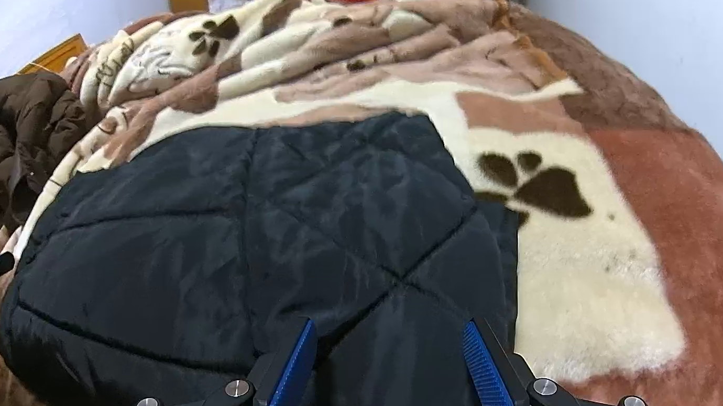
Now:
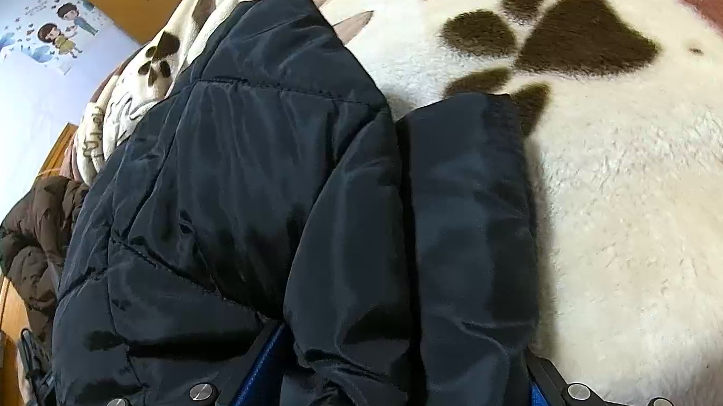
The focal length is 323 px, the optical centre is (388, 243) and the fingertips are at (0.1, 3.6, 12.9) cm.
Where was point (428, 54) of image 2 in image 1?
[465, 169]
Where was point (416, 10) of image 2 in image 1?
[462, 134]
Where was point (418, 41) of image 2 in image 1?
[462, 157]
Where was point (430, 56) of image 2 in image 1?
[467, 170]
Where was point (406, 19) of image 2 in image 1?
[454, 137]
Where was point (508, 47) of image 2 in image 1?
[512, 184]
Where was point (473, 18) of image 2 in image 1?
[499, 159]
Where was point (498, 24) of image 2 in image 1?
[511, 169]
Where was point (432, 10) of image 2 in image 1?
[473, 140]
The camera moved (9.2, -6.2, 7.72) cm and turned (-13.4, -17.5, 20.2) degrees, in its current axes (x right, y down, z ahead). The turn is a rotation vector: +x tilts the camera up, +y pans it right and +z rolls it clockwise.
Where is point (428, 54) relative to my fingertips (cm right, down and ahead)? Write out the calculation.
In image 1: (465, 169)
Lens distortion: large, but it mostly cancels out here
Without the rotation = (465, 169) rotated by (13.4, 17.5, -20.2) degrees = (539, 21)
Disparity in x = 539 - 428 = 111 px
Pixels from centre = 539 - 388 = 151 px
Depth = (focal length * move right - pixels from centre * move ahead) / disparity = (323 * 9.2 - 151 * 7.72) / 111 = (2971.6 - 1165.72) / 111 = 1805.88 / 111 = 16.3 cm
Right of the camera ≈ 2.3 cm
Down from the camera ≈ -11.0 cm
From the fingertips = (right, down, depth) - fingertips = (2.3, -11.0, 16.3) - (0.1, 3.6, 12.9) = (2.2, -14.6, 3.4) cm
Between the fingers? no
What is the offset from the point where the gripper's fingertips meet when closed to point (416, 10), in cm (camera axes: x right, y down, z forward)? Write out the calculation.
In image 1: (462, 134)
Lens distortion: large, but it mostly cancels out here
Without the rotation = (462, 134) rotated by (13.4, 17.5, -20.2) degrees = (523, -23)
Disparity in x = 523 - 416 = 107 px
Pixels from centre = 523 - 388 = 135 px
Depth = (focal length * move right - pixels from centre * move ahead) / disparity = (323 * 9.2 - 135 * 7.72) / 107 = (2971.6 - 1042.2) / 107 = 1929.4 / 107 = 18.0 cm
Right of the camera ≈ 2.0 cm
Down from the camera ≈ -16.2 cm
From the fingertips = (right, down, depth) - fingertips = (2.0, -16.2, 18.0) - (0.1, 3.6, 12.9) = (1.9, -19.8, 5.1) cm
Between the fingers? no
